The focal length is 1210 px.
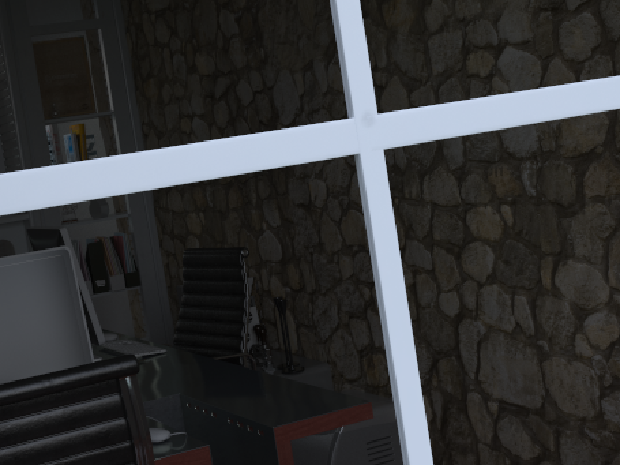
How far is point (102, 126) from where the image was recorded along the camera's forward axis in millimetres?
7108

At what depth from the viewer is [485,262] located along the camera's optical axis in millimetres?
3872

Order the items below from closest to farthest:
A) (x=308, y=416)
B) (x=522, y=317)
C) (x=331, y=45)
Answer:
1. (x=308, y=416)
2. (x=522, y=317)
3. (x=331, y=45)

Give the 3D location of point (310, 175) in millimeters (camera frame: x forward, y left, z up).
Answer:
(4831, 1, 230)

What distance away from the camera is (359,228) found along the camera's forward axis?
15.0ft

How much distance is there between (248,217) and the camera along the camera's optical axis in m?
5.43

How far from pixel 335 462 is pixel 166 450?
1670 millimetres

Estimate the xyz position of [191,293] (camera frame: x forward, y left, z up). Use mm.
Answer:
(4717, 464, -238)

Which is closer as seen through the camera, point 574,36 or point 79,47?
point 574,36

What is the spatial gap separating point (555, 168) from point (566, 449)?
0.85 metres

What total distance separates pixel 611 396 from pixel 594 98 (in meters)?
2.76

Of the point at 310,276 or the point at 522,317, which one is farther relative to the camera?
the point at 310,276

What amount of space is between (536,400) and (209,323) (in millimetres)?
1340

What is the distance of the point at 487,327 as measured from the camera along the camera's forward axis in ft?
12.9

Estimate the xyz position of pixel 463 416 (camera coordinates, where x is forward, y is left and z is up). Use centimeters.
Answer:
(415, -51, -62)

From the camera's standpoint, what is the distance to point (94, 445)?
7.95ft

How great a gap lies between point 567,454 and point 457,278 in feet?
2.21

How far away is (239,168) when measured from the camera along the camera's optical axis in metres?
0.72

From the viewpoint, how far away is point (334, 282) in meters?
4.82

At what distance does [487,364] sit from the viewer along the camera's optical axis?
396 cm

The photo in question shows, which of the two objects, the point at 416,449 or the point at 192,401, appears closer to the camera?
the point at 416,449

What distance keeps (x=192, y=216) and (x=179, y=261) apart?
1.33 feet

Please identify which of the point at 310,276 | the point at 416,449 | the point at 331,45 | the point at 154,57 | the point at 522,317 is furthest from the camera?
the point at 154,57
